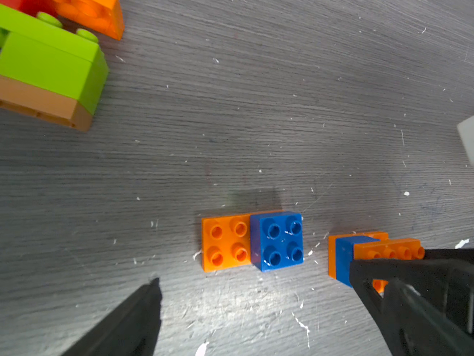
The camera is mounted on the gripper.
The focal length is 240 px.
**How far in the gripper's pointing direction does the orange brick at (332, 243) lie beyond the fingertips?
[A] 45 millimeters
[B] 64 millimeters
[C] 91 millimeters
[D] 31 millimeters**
C

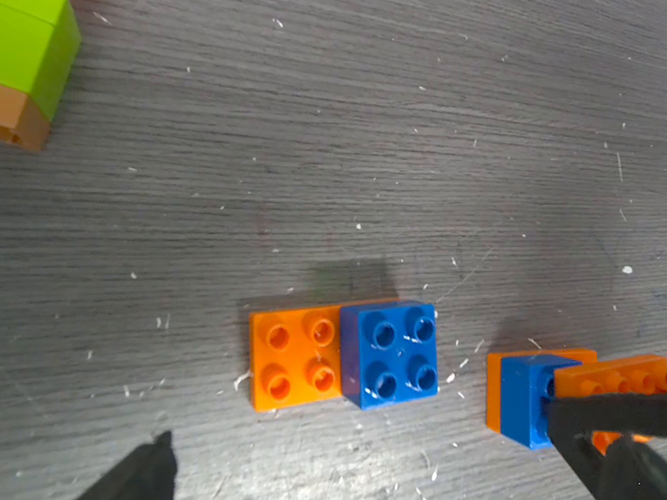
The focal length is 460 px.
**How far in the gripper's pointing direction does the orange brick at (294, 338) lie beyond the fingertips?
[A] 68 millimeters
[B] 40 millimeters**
A

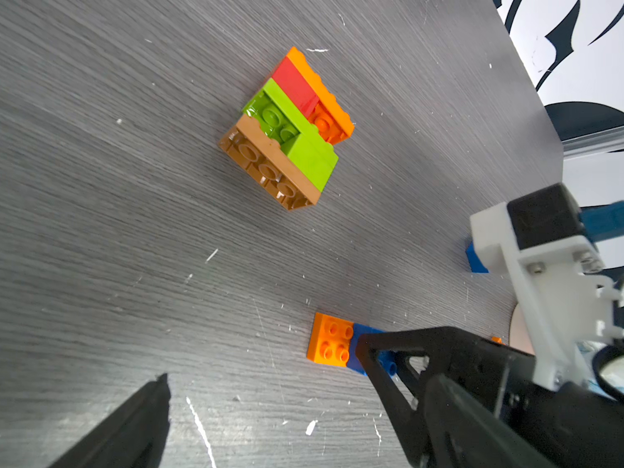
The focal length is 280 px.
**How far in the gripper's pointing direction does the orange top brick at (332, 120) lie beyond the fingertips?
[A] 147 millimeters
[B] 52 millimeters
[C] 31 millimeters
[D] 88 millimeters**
A

